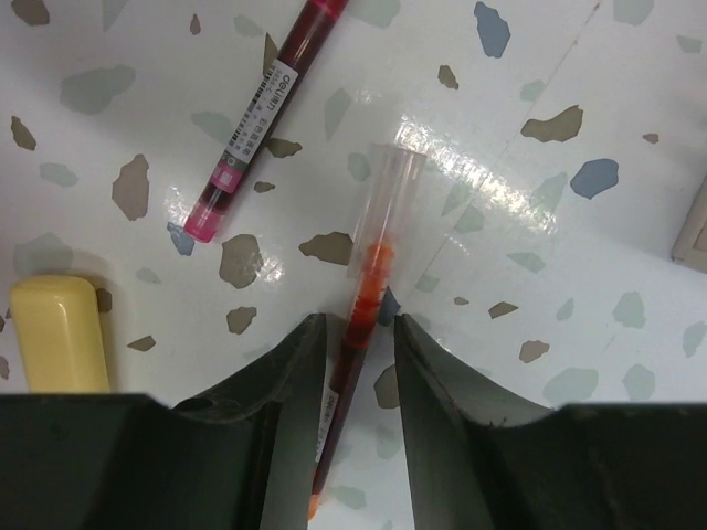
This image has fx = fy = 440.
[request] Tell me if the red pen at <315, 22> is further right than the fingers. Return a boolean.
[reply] false
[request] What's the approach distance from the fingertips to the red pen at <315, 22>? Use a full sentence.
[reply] The remaining forward travel before the fingers are even with the red pen at <315, 22> is 4.8 cm.
